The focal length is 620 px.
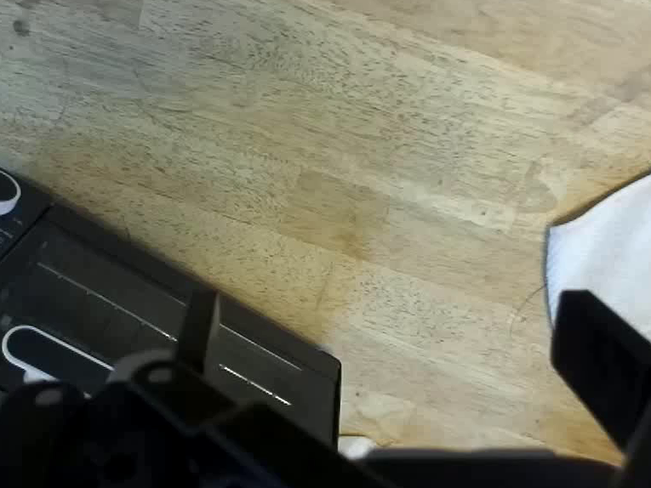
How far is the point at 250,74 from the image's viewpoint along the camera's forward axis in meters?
0.481

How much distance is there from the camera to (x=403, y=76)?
482 mm

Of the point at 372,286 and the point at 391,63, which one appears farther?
the point at 372,286

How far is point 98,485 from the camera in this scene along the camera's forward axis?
0.110 metres

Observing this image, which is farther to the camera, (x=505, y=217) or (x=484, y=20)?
(x=505, y=217)

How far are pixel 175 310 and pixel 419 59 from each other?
0.902ft

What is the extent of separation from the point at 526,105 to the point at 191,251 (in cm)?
30.0

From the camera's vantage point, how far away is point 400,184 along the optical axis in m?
0.521

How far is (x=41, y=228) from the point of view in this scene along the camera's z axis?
1.522 feet

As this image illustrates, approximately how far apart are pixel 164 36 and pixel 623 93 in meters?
0.349

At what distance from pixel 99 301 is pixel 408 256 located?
26.0cm

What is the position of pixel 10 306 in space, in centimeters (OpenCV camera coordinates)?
(-20.8, 4.1, 39.7)

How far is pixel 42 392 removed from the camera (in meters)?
0.103

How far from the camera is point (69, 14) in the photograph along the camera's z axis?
0.459 m

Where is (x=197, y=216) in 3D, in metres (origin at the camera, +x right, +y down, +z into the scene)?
(-0.111, -0.024, 0.533)

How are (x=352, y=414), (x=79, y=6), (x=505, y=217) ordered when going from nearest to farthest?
(x=79, y=6), (x=505, y=217), (x=352, y=414)

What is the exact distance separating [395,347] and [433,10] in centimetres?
29.8

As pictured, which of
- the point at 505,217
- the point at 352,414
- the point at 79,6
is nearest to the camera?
the point at 79,6

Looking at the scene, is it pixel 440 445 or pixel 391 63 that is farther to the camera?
pixel 440 445

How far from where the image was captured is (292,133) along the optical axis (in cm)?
50.1

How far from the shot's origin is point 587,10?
1.516 feet

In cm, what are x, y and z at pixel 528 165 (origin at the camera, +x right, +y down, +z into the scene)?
(16.0, -6.3, 51.3)

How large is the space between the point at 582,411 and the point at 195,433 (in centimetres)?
60.7
